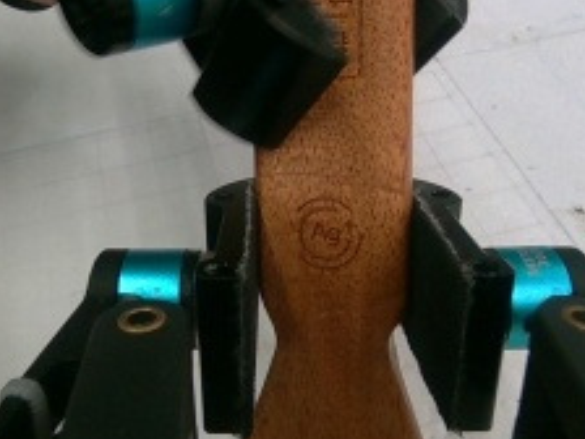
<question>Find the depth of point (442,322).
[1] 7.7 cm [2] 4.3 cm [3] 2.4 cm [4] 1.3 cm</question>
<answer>1</answer>
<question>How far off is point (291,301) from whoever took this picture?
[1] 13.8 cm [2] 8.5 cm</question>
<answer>2</answer>
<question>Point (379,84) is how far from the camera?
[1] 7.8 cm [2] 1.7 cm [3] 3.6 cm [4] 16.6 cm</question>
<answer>1</answer>
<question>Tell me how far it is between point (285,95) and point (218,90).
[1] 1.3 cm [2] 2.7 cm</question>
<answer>1</answer>
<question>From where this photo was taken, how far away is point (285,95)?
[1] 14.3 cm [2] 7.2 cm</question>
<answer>2</answer>
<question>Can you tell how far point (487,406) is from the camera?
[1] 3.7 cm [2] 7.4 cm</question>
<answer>2</answer>
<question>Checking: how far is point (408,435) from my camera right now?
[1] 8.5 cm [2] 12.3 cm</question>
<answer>1</answer>
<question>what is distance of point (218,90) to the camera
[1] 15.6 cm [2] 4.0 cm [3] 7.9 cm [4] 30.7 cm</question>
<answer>3</answer>
